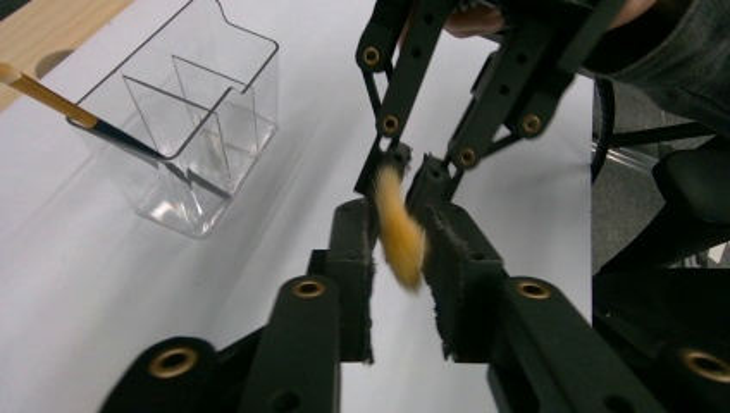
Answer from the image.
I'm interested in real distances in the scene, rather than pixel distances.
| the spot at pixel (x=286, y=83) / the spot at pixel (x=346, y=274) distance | 323 mm |
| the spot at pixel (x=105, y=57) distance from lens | 341 mm |
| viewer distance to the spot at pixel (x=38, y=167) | 279 mm |
